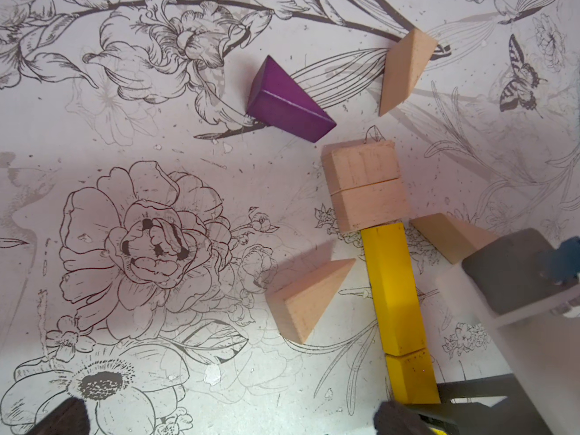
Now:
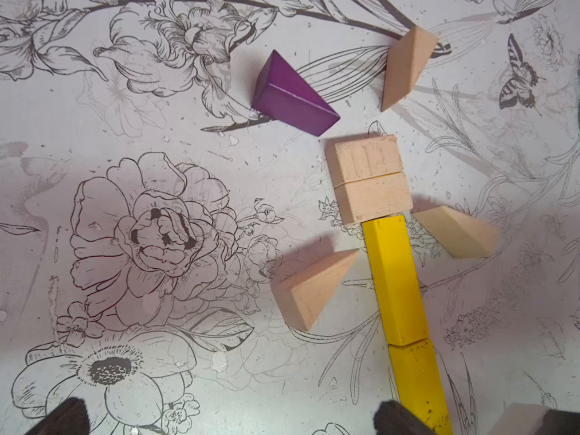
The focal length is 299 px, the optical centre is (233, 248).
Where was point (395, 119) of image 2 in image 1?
[393, 124]
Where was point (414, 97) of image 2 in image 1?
[413, 101]
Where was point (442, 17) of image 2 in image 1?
[442, 18]
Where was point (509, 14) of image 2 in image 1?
[510, 14]
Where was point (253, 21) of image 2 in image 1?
[248, 24]
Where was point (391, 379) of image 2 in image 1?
[388, 389]
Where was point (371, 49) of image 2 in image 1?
[369, 52]
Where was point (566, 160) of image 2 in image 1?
[567, 163]
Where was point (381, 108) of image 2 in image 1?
[379, 113]
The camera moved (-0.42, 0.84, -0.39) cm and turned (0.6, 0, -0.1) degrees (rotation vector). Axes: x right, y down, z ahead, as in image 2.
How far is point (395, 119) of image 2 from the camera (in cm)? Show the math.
Same point in image 1: (393, 124)
Lens distortion: small, but non-square pixels can throw off triangulation
Depth by eye: about 26.3 cm
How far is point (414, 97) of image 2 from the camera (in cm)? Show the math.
Same point in image 1: (413, 101)
Lens distortion: small, but non-square pixels can throw off triangulation
Depth by eye: about 27.4 cm
